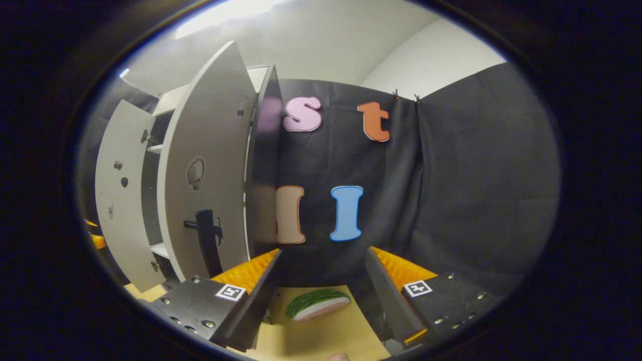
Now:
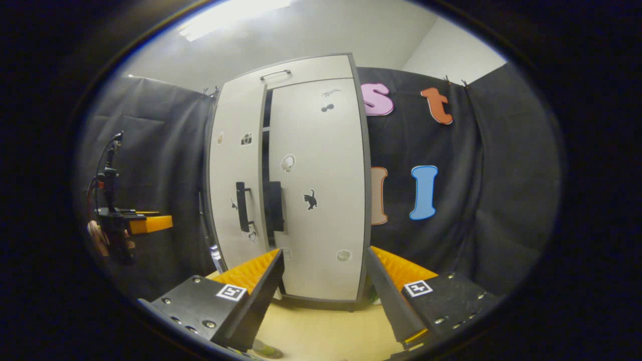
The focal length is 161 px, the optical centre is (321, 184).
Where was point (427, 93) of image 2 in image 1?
[364, 108]
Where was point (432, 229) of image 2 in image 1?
[358, 251]
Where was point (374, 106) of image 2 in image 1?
[300, 121]
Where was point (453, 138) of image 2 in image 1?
[387, 156]
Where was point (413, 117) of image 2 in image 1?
[342, 133]
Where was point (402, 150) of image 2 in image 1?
[323, 168]
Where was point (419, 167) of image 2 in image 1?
[340, 187]
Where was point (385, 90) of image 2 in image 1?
[317, 104]
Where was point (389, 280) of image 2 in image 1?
on the gripper
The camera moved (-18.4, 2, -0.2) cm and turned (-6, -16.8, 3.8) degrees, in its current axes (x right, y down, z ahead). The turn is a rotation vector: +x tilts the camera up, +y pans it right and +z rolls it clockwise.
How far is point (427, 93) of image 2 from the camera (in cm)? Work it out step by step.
Same point in image 1: (364, 108)
Lens distortion: too large to triangulate
Depth ≈ 63.5 cm
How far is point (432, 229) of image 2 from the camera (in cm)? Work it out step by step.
Same point in image 1: (358, 251)
Lens distortion: too large to triangulate
Depth ≈ 72.7 cm
